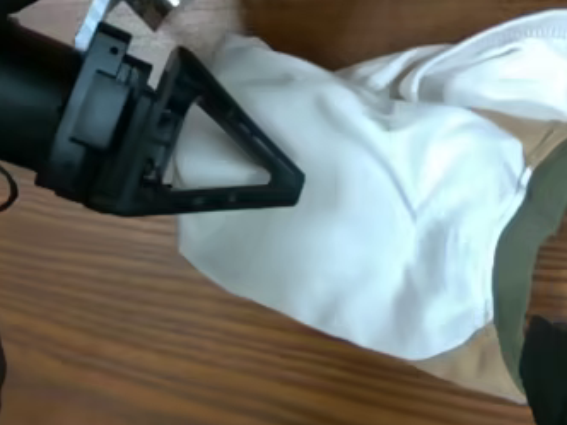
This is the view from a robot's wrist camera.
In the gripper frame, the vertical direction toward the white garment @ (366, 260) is down.
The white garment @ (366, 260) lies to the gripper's right.
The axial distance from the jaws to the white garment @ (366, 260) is 0.121 metres.
